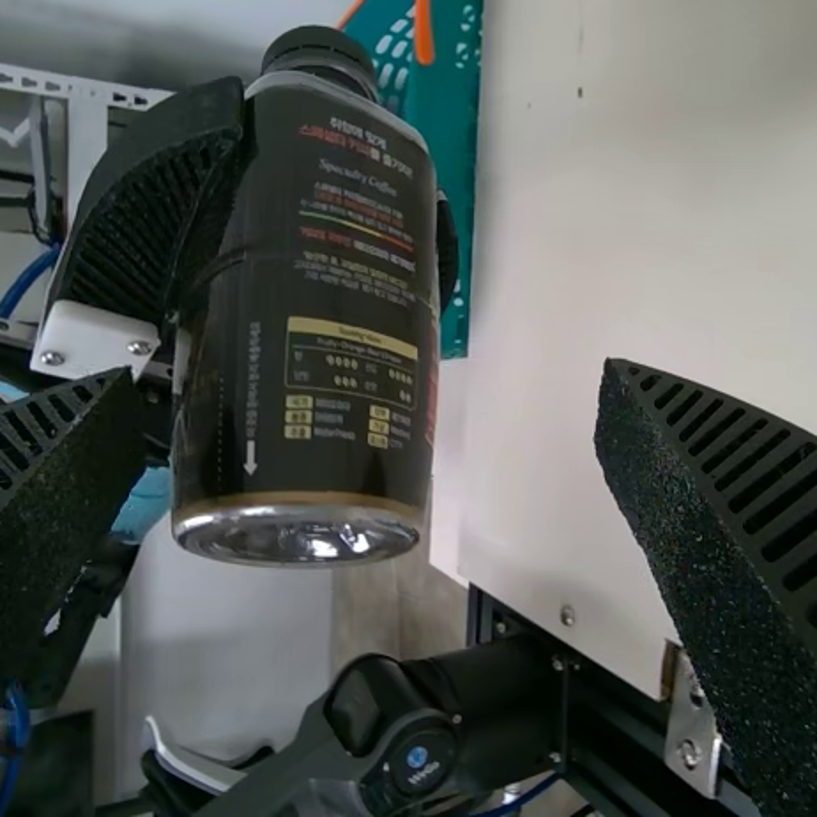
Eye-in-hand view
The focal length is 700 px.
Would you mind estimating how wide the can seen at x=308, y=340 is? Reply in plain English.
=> That'd be about 2.5in.
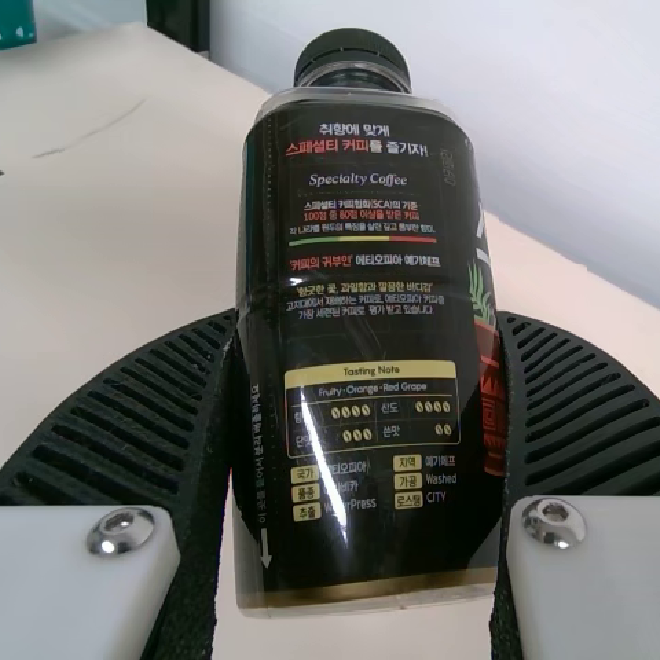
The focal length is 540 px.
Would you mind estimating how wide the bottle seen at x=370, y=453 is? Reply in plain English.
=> That'd be about 2.0in.
